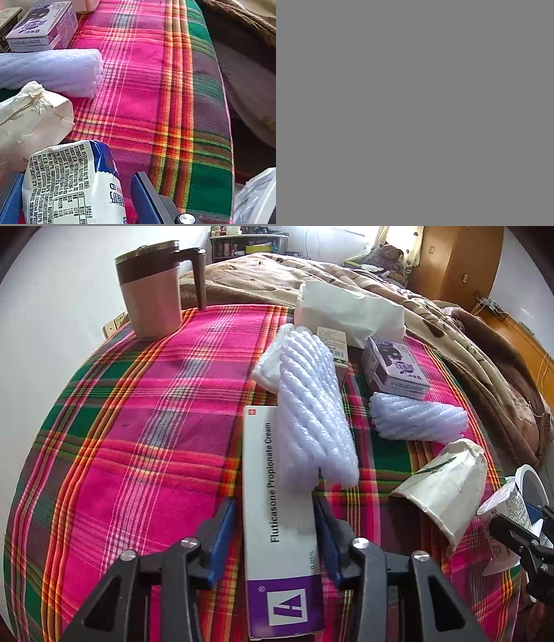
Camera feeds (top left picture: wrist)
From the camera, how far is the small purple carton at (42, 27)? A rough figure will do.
approx. 18 centimeters

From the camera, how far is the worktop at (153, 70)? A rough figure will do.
approx. 20 centimeters

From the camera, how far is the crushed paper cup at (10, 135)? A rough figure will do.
approx. 12 centimeters

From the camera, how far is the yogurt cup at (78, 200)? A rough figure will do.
approx. 9 centimeters

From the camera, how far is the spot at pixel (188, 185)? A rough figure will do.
approx. 14 centimeters

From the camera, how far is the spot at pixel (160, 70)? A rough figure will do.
approx. 20 centimeters

